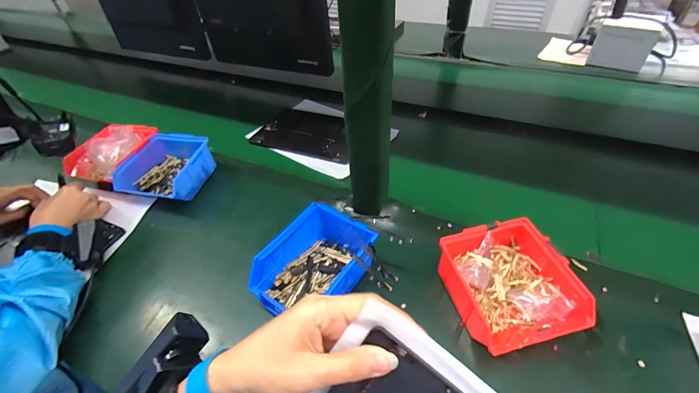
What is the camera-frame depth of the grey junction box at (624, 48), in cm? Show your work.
Opposite edges: (586, 64), (662, 27)
Physical span across the view: about 22.7 cm
Span in the image = sqrt((662 - 586)^2 + (64 - 27)^2) = 85 px
Focal length: about 320 px
Distance = focal length * physical span / span in the image = 320 * 22.7 / 85 = 85.5 cm
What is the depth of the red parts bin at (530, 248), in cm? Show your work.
Opposite edges: (461, 322), (585, 285)
Physical span across the view: about 15.5 cm
Span in the image = sqrt((585 - 461)^2 + (322 - 285)^2) = 129 px
Distance = focal length * physical span / span in the image = 320 * 15.5 / 129 = 38.4 cm
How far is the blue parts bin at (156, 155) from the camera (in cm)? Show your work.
Opposite edges: (124, 160), (214, 170)
Physical span across the view: about 16.6 cm
Span in the image = sqrt((214 - 124)^2 + (170 - 160)^2) = 91 px
Distance = focal length * physical span / span in the image = 320 * 16.6 / 91 = 58.4 cm
